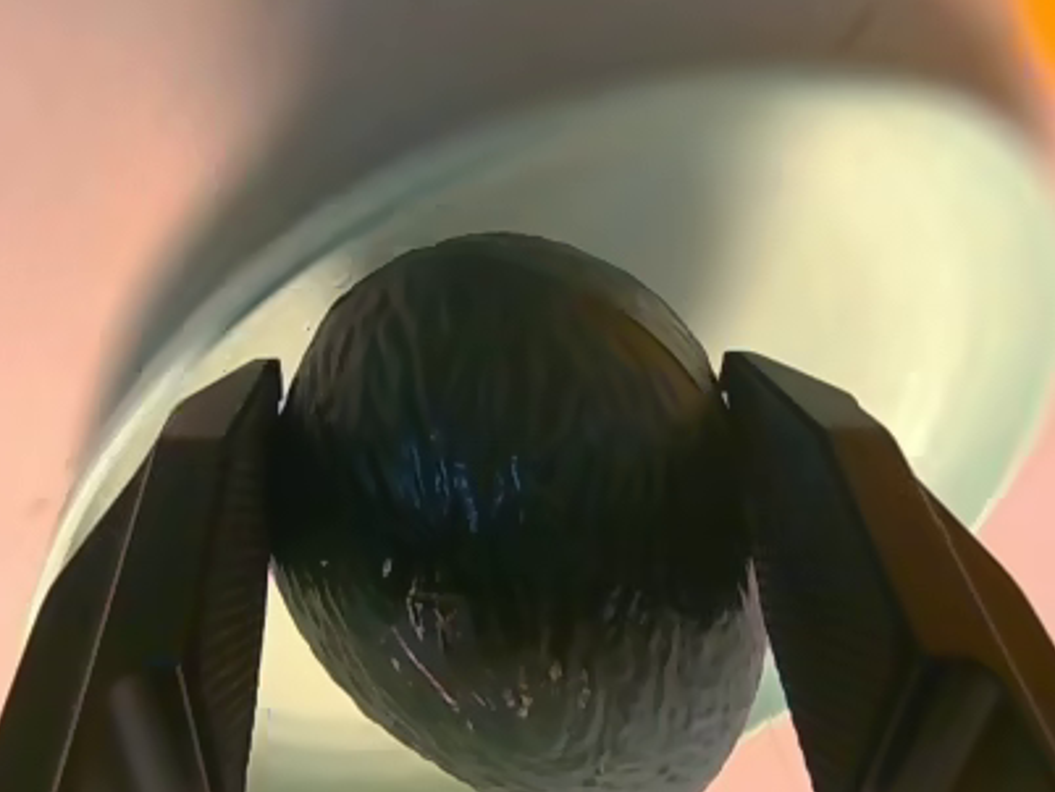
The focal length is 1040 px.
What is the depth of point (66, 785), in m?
0.07
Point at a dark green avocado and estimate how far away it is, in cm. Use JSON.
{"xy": [515, 552], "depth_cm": 10.1}
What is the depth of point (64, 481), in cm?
17.6
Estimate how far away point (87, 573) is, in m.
0.09
